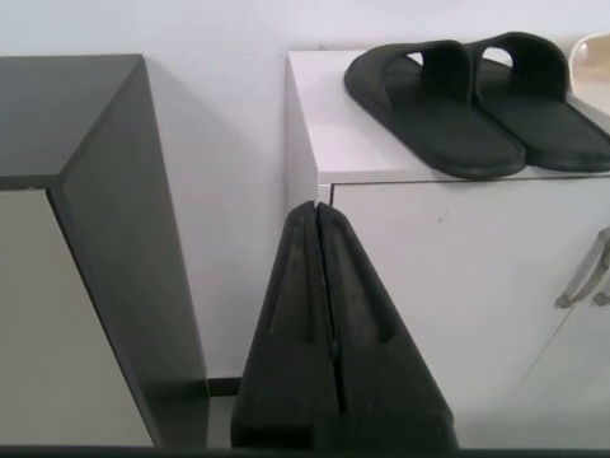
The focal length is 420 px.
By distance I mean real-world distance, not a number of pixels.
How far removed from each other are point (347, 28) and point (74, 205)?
1.351 feet

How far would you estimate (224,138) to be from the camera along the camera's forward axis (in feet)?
2.059

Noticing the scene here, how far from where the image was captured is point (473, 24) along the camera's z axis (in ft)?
1.842

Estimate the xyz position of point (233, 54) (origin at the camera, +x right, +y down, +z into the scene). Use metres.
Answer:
(-0.096, -0.233, 0.552)

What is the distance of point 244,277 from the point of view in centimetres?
83.0

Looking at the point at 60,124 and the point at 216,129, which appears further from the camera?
the point at 216,129

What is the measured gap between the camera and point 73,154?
0.321 meters

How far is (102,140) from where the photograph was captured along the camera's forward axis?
1.247 feet

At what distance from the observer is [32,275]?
0.333 metres

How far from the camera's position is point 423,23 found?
1.821ft

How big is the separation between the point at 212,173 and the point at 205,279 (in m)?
0.252

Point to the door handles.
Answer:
(603, 265)

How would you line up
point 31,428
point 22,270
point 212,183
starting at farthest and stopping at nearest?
1. point 212,183
2. point 31,428
3. point 22,270

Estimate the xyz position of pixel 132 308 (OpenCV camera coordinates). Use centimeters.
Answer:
(-19.1, 8.8, 44.9)

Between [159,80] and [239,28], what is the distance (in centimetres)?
13.1

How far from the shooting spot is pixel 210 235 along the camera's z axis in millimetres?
748

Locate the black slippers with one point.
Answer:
[487, 101]

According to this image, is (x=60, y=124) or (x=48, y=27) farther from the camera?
(x=48, y=27)

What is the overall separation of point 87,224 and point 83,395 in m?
0.237
